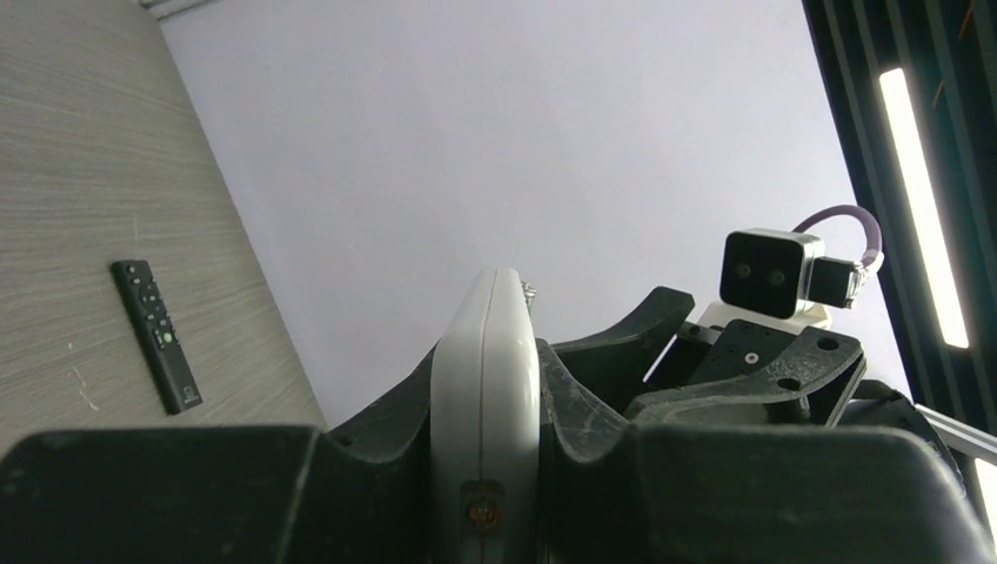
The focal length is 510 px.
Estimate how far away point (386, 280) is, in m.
0.79
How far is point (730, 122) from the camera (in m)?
0.80
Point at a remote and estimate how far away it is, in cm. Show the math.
Location: (133, 273)
Edge pixels: (127, 261), (186, 409)
Apparent span = sqrt((186 - 127)^2 + (409 - 261)^2) = 159 px
True span ≈ 14.9 cm
Depth = focal length * true span / apparent span = 510 * 14.9 / 159 = 47.8 cm
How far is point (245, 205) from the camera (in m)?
0.76
